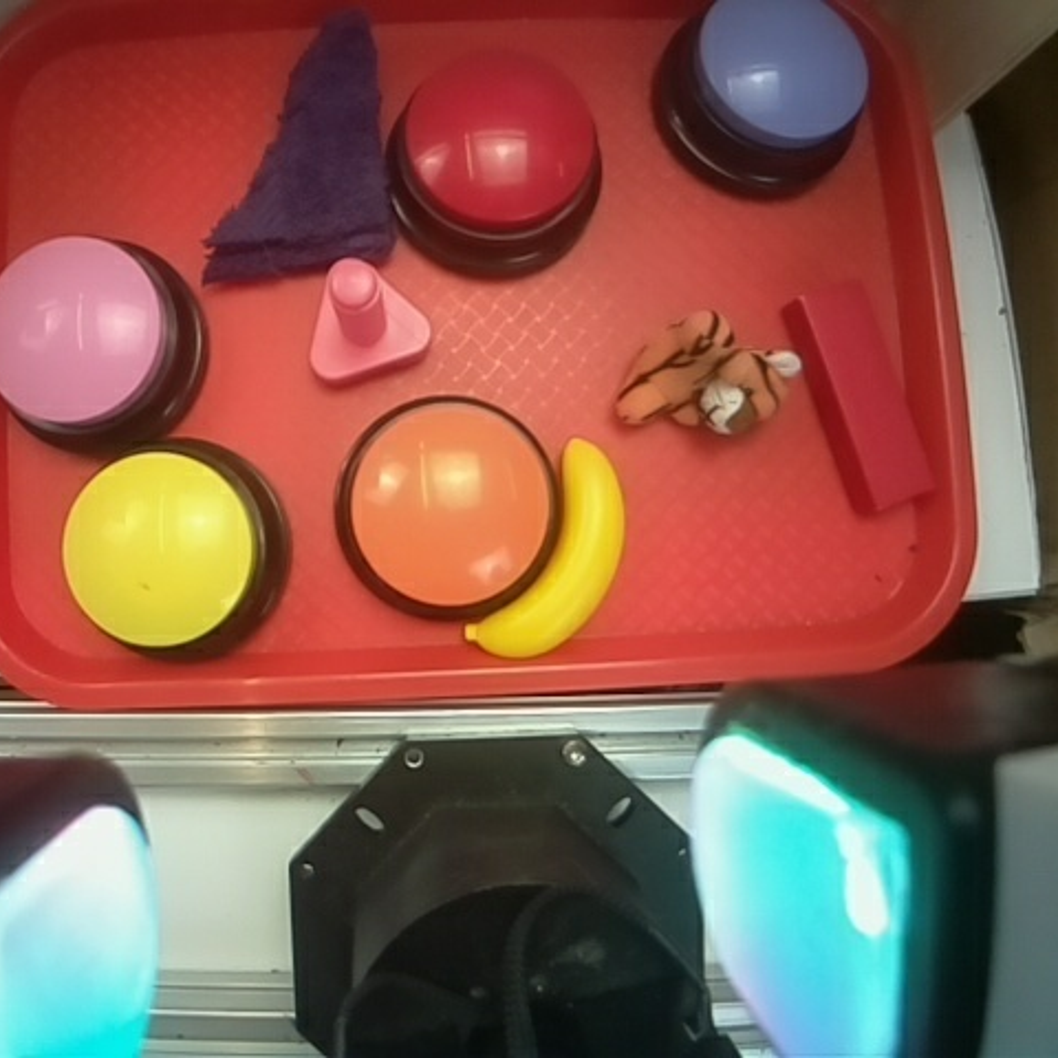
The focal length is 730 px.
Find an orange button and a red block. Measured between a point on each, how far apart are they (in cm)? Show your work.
Orange button: at (450, 503), depth ≈ 25.8 cm
Red block: at (858, 397), depth ≈ 28.2 cm
Offset in the image plane ≈ 16.9 cm
Depth offset = 28.2 - 25.8 = 2.4 cm
Straight-line distance = √(offset in the image plane² + depth offset²) = √(16.9² + 2.4²) = 17.1 cm
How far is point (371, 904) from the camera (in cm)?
23.8
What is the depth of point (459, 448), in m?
0.259
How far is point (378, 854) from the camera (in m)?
0.263
